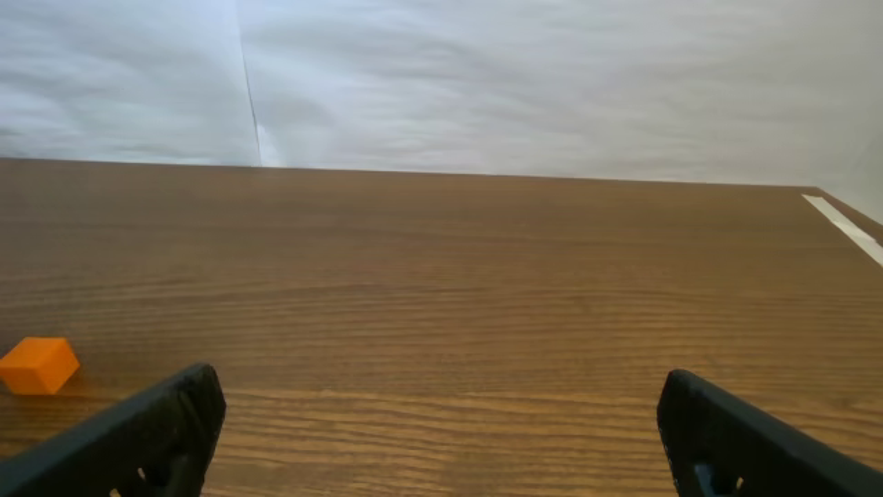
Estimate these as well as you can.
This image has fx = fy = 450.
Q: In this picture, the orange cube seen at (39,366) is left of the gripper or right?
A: Left, no doubt.
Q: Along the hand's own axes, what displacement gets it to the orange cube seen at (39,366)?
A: It's 25.9 cm left, 12.6 cm down and 14.0 cm forward in the gripper's frame.
